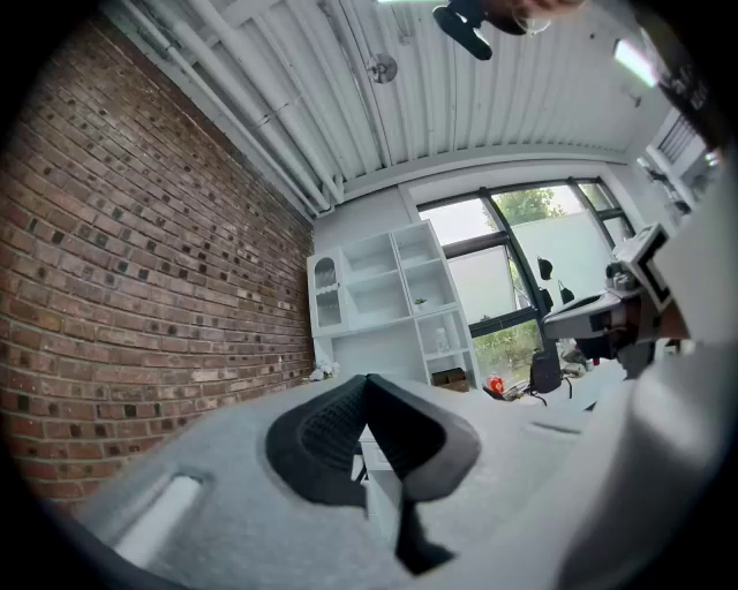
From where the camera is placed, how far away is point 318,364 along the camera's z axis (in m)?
1.108

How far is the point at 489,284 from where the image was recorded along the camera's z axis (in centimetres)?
159.8

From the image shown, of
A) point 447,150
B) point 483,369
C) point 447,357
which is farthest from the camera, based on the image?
point 447,150

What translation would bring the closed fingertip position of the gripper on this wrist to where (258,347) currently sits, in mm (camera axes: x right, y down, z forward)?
(-602, 259, 730)

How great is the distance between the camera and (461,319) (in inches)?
36.48

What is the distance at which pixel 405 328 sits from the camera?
1.334 m

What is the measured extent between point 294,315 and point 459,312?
1.112 metres

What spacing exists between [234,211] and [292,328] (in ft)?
2.800

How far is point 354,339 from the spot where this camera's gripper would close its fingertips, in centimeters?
135.7

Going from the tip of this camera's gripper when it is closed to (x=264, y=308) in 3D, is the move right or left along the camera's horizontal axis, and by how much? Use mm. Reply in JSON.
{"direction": "left", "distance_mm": 628}

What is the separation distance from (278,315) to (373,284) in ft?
2.259

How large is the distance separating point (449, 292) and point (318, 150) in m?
1.712

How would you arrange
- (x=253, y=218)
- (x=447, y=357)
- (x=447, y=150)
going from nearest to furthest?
(x=253, y=218), (x=447, y=357), (x=447, y=150)

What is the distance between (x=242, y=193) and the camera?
0.909m

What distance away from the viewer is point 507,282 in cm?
154.6

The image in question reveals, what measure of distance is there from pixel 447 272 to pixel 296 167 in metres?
1.346

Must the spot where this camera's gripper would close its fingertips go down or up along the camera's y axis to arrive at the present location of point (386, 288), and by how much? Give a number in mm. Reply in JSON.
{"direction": "up", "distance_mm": 69}

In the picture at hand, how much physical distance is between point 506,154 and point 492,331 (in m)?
1.962

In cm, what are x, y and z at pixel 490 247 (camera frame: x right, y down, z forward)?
(129.6, -45.8, 158.7)

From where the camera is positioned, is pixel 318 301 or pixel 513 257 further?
pixel 513 257

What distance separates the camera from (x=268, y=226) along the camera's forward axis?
1.132m

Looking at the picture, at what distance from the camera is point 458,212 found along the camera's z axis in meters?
1.834

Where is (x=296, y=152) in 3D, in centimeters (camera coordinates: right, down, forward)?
(-63.7, -124.9, 126.8)

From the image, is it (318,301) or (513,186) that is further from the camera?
(513,186)

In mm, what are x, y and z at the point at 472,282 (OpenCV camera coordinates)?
(1086, -80, 1651)

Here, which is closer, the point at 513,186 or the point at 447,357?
the point at 447,357

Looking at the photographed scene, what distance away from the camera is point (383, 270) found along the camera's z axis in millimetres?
1415
